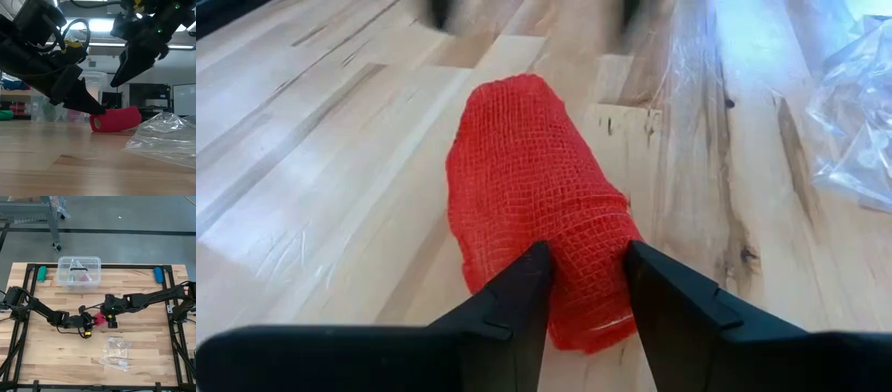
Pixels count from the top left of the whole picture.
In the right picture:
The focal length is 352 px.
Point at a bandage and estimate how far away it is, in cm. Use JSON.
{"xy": [534, 207], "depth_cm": 12.0}
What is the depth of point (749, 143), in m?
0.202
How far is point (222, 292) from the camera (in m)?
0.158
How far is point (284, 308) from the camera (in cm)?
15.2
